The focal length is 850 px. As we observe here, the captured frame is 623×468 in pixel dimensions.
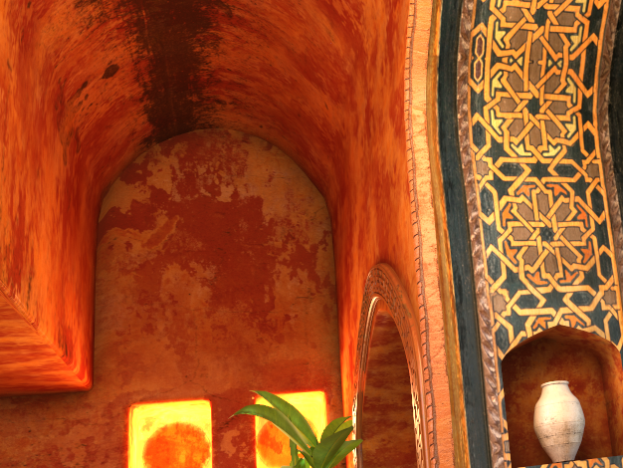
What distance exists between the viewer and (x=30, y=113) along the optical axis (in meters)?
6.11

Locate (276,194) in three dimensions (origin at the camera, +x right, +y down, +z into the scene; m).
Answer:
(-0.32, -0.38, 8.87)

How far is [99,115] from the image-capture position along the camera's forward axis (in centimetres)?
770

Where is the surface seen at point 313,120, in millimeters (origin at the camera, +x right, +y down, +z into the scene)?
(26, -986, 7892)

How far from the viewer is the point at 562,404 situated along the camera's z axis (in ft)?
12.5

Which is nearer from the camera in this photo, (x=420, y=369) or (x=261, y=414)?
(x=420, y=369)

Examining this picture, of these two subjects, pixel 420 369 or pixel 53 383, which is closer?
pixel 420 369

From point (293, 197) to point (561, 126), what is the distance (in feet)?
15.6

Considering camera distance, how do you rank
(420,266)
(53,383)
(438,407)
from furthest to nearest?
(53,383)
(420,266)
(438,407)

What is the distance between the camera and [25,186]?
591cm

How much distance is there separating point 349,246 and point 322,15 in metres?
1.91

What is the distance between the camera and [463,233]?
4.11 meters

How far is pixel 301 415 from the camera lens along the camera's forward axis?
702 cm

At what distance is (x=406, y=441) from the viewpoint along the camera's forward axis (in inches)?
269

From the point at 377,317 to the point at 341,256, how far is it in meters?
2.03

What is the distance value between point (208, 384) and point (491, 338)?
15.3 feet

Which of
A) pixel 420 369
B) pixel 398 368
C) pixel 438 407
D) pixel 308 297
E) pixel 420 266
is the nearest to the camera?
pixel 438 407

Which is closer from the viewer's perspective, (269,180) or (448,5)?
(448,5)

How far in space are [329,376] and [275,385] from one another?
0.49 m

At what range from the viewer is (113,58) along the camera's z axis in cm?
731

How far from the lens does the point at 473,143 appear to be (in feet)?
14.1

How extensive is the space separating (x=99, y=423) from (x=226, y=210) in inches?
86.7

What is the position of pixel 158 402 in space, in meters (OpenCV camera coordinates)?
(-1.26, 1.49, 8.13)
